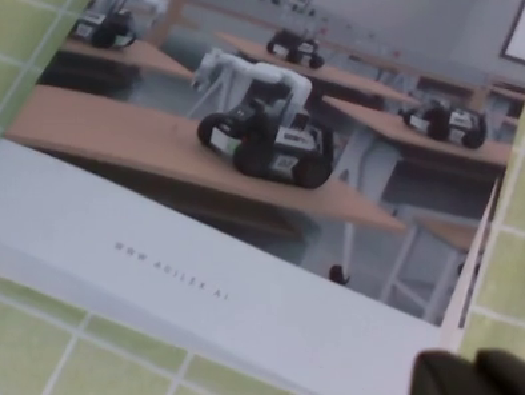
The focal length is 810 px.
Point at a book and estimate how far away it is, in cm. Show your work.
Location: (251, 163)
Opposite edges: (88, 5), (504, 170)
Size in pixels = sqrt((504 - 88)^2 + (170 - 5)^2) = 448 px
Physical size ≈ 21.8 cm
Depth = focal length * physical size / size in pixels = 810 * 21.8 / 448 = 39.4 cm
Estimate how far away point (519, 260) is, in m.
0.350
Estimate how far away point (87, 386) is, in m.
0.346
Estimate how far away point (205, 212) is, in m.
0.362
